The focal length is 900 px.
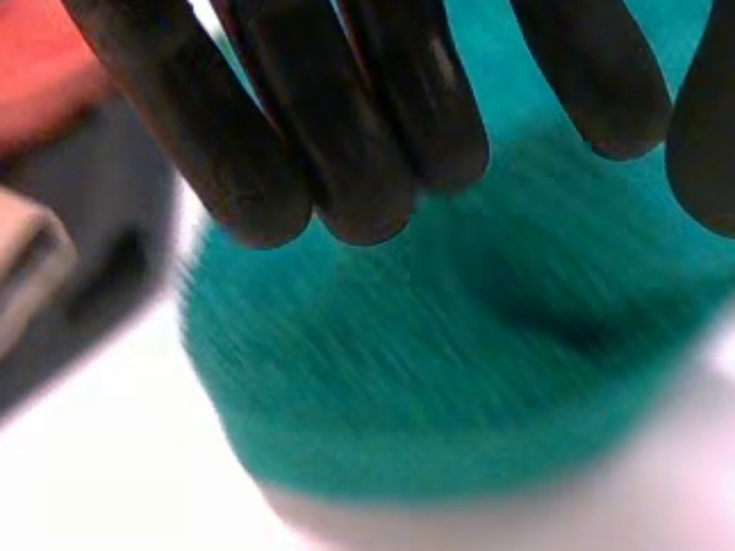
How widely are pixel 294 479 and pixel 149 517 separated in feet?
0.150

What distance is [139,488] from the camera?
248 mm

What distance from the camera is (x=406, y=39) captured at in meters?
0.131

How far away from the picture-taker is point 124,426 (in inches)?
10.40

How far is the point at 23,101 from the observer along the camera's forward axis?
35.5cm

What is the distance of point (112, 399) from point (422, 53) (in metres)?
0.176

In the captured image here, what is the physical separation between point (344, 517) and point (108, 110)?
21.6 centimetres

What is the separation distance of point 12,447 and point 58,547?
1.69 inches

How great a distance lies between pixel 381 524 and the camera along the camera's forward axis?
204 mm

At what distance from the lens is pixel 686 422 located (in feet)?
0.590

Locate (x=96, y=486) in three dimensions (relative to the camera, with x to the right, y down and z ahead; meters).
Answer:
(-0.073, 0.057, 0.256)

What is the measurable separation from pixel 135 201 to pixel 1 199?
52 millimetres

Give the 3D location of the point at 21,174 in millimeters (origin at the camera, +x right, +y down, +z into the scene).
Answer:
(-130, -39, 357)

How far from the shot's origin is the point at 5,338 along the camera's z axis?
12.18 inches

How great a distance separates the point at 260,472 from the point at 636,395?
0.095m

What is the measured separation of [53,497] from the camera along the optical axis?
260 mm

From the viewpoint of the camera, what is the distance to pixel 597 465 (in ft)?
0.606

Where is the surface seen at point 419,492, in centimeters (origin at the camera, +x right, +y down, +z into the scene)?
(1.2, 4.9, 20.2)
